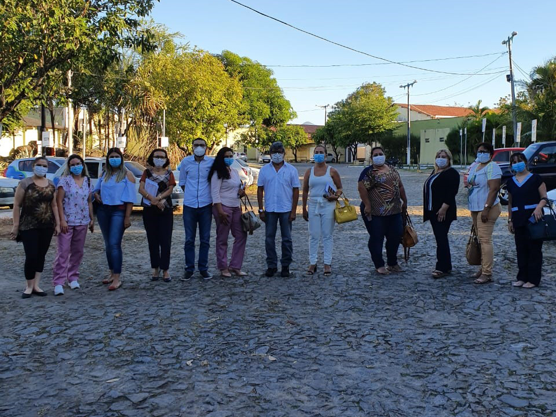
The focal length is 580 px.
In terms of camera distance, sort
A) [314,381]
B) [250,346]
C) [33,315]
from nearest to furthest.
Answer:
[314,381]
[250,346]
[33,315]

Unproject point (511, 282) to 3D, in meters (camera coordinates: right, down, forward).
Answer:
(2.95, 0.94, 7.34)

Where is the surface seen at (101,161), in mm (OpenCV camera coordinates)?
(-4793, -1267, 15734)

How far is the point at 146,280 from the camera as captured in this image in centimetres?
767

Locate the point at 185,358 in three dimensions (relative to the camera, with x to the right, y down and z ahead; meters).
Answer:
(-0.75, 1.21, 4.67)

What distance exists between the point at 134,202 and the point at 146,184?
30 cm

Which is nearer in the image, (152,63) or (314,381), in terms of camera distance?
(314,381)

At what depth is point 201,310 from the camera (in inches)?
242

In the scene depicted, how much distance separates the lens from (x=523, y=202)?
23.1 ft

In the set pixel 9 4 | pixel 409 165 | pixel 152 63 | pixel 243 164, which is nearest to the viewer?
pixel 9 4

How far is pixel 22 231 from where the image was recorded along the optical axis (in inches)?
265

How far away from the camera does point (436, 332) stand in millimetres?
5332

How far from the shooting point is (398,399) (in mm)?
3904

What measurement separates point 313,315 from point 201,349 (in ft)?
4.69

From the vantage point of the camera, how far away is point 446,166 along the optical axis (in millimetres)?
7629

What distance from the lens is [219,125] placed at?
107ft

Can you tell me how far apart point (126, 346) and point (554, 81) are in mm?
29581

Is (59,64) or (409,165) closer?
(59,64)

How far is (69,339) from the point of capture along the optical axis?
17.0 feet

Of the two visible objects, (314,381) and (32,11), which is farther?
(32,11)

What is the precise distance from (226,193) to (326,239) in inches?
58.5

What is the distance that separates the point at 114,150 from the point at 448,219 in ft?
14.4

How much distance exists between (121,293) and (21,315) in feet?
4.05
